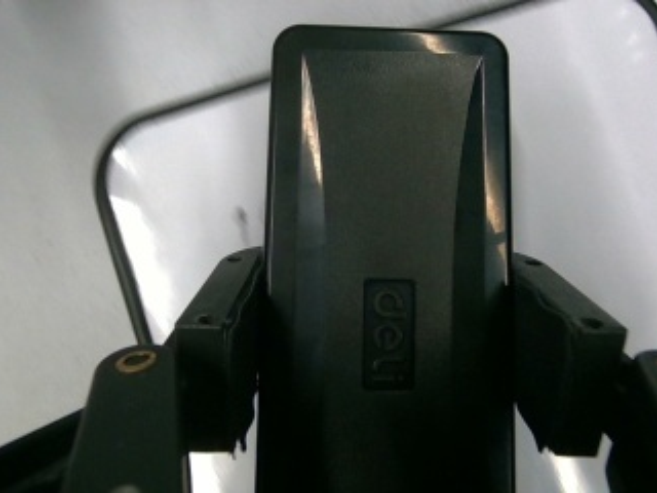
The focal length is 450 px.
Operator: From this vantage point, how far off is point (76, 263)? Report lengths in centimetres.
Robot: around 11.6 cm
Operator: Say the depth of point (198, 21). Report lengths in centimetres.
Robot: around 12.4 cm
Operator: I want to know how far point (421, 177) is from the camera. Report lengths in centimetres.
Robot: around 8.0 cm
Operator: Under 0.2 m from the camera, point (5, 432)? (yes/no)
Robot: yes
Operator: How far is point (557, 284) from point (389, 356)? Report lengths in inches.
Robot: around 1.2 in
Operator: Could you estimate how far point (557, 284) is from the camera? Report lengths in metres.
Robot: around 0.076 m
